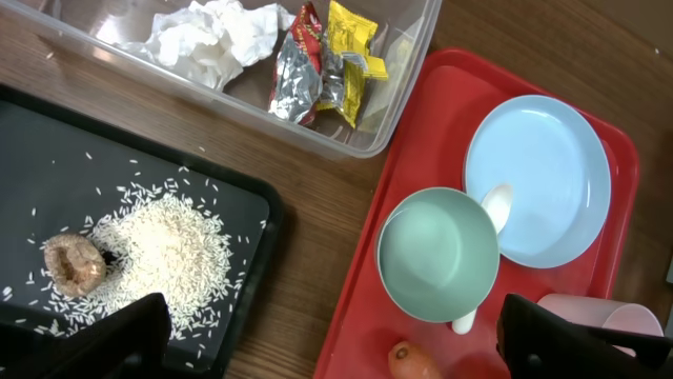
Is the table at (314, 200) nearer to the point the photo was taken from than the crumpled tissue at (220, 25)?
no
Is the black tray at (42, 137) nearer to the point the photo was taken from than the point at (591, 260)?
yes
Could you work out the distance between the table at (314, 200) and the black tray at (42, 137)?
236 mm
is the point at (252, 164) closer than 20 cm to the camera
no
